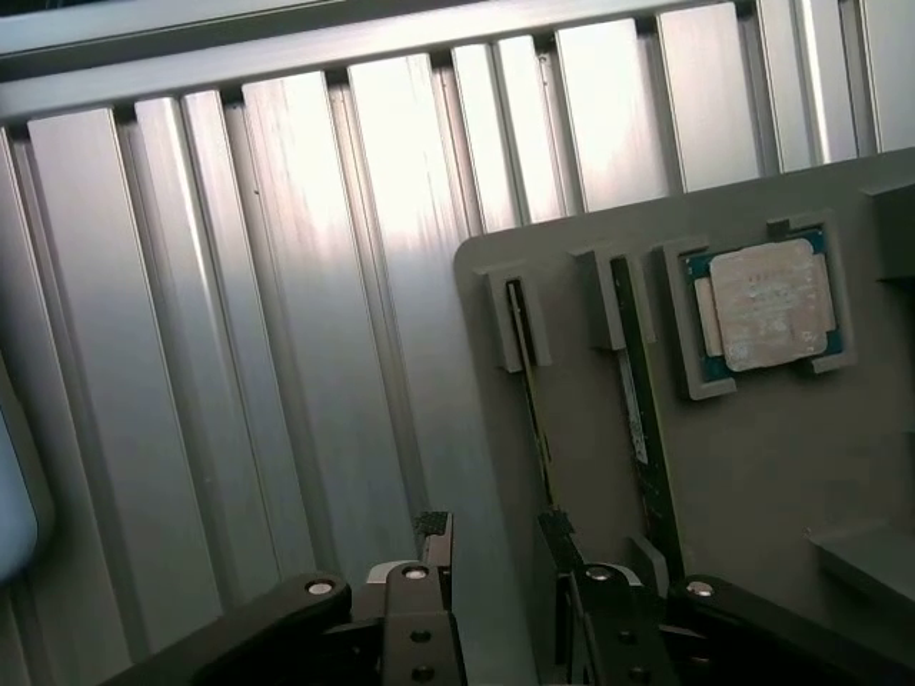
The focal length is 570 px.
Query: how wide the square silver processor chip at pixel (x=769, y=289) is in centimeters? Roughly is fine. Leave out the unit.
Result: 4
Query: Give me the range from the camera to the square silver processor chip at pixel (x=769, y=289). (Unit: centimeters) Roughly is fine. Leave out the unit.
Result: 20
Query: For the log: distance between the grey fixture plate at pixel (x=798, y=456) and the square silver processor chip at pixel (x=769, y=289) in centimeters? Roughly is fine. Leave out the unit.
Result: 7
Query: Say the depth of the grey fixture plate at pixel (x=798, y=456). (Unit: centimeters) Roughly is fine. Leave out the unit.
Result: 22
